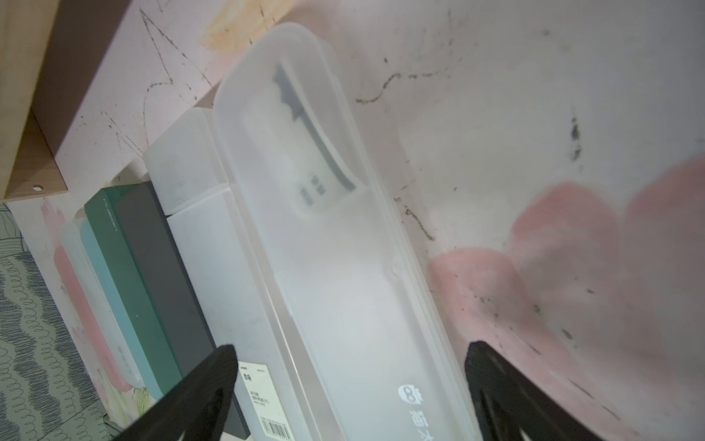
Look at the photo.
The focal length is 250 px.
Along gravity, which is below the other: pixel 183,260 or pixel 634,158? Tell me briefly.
Of pixel 183,260 and pixel 634,158, pixel 634,158 is lower.

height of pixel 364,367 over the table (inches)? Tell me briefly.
Pixel 364,367 is 0.7 inches above the table.

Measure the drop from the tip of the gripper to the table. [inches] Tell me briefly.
The tool tip's height over the table is 1.6 inches.

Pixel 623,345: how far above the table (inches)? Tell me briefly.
Relative to the table, the height of pixel 623,345 is 0.0 inches.

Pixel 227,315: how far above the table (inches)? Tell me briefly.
Pixel 227,315 is 0.8 inches above the table.

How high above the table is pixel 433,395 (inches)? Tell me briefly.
Relative to the table, the height of pixel 433,395 is 0.7 inches.

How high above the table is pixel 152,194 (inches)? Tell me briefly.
Pixel 152,194 is 0.9 inches above the table.

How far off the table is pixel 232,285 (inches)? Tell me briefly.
Measured up from the table, pixel 232,285 is at 0.8 inches.

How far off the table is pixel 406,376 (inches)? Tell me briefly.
Measured up from the table, pixel 406,376 is at 0.7 inches.

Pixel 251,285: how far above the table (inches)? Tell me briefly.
Measured up from the table, pixel 251,285 is at 0.7 inches.

